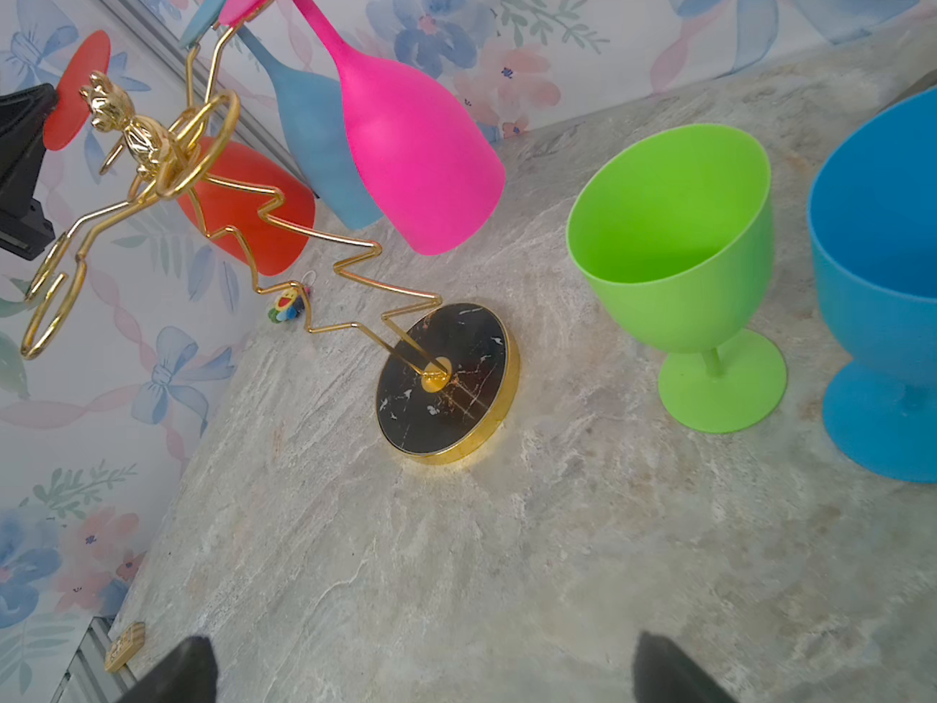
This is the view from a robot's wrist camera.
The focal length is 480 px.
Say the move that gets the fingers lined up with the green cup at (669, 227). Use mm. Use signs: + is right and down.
136, -43

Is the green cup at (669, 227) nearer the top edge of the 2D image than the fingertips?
yes

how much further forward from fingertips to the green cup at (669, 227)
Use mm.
205

